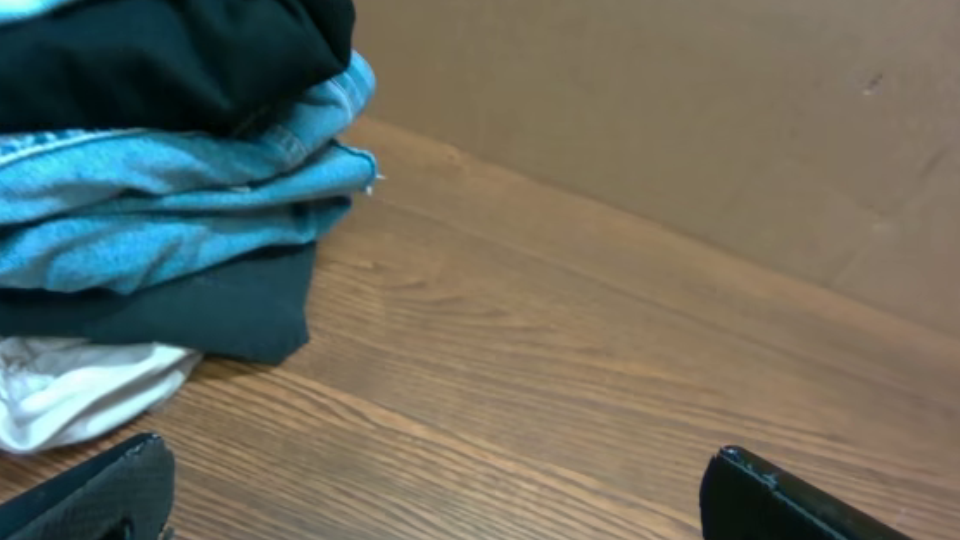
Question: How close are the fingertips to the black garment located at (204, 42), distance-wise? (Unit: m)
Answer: 0.189m

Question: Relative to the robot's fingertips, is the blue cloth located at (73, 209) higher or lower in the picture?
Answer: higher

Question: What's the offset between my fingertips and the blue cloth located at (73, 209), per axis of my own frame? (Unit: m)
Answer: left by 0.135m / up by 0.002m / forward by 0.122m

